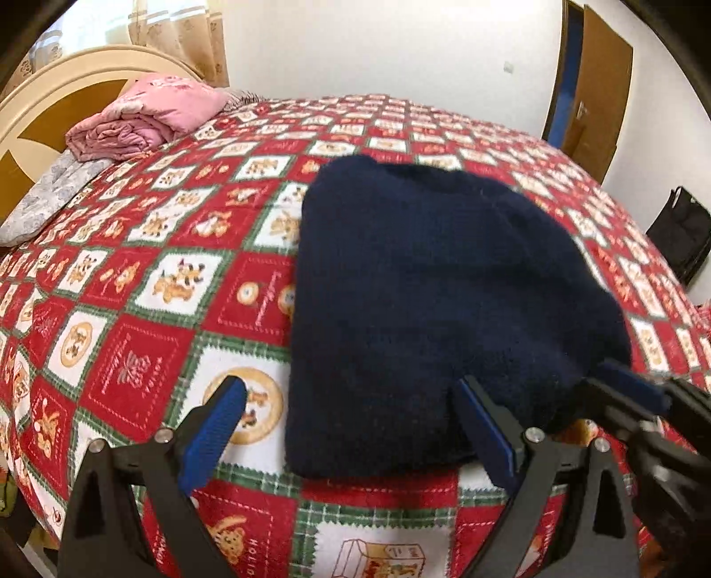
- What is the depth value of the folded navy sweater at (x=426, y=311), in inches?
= 5.2
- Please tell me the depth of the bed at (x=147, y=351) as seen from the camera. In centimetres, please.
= 16.4
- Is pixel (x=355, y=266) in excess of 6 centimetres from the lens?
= yes
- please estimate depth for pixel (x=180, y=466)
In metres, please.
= 0.058
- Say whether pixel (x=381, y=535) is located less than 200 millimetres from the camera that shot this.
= yes
